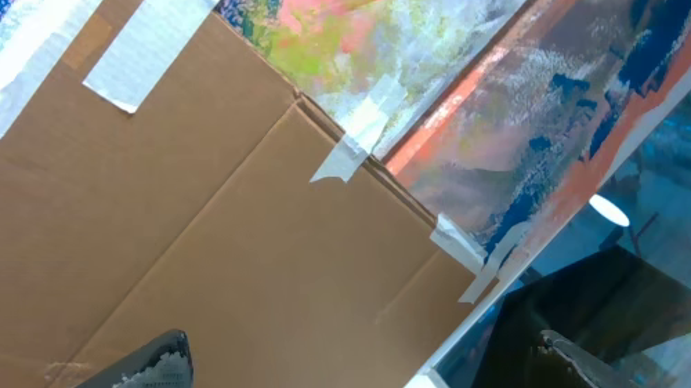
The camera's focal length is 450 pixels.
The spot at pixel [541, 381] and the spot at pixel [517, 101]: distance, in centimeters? 63.8 cm
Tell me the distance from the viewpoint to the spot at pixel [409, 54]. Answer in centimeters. 54.2 cm
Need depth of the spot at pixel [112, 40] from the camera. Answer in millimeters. 388 mm
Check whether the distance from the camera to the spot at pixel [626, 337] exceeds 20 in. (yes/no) Yes
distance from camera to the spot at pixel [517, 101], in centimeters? 66.5 cm
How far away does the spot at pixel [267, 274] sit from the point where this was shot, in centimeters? 59.4 cm
